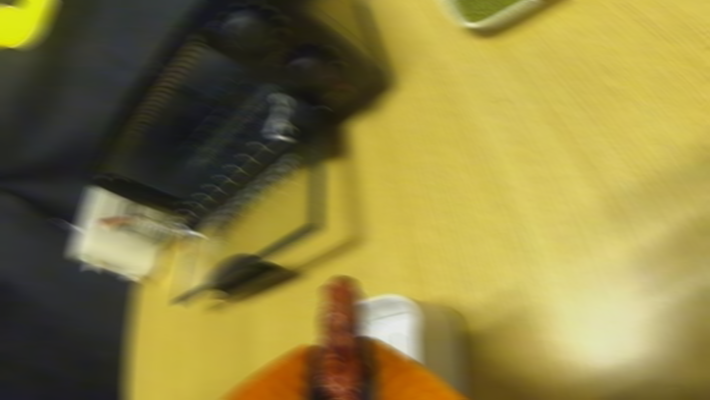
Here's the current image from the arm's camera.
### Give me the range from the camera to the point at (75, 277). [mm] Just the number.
1006

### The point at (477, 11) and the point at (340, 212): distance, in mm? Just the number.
218

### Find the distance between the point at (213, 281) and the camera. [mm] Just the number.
359

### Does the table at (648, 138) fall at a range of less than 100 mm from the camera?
nope

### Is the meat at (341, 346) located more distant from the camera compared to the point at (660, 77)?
nope

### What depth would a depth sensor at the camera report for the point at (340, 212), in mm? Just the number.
320

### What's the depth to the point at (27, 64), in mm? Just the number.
566

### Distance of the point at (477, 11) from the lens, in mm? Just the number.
270

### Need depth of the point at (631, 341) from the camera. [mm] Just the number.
135

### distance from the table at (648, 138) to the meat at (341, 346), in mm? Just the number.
186

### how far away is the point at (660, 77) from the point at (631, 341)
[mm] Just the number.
158

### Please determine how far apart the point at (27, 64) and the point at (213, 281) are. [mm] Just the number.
723

